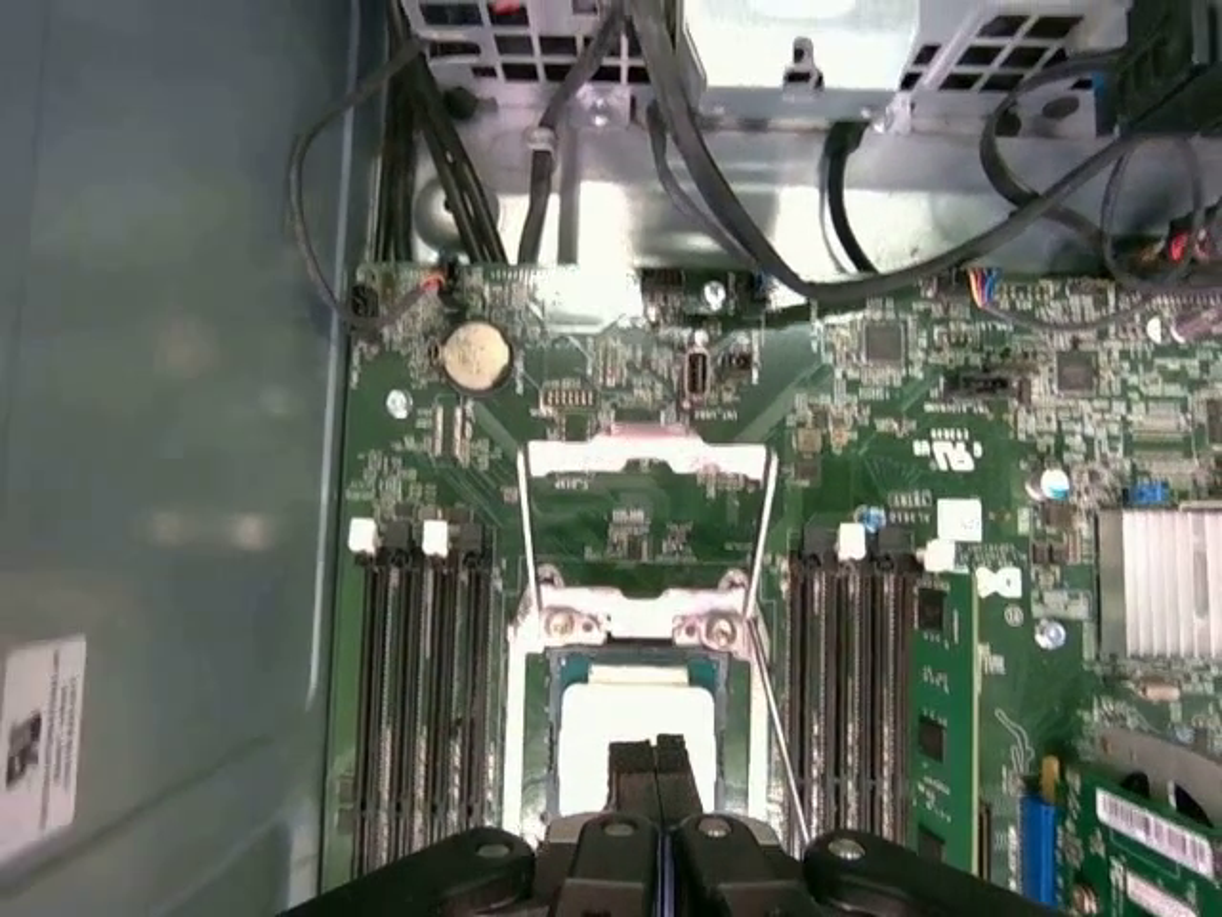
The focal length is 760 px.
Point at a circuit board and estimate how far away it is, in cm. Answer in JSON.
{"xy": [888, 478], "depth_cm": 22.5}
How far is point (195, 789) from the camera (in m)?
0.157
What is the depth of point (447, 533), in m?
0.211
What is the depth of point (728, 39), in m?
0.152
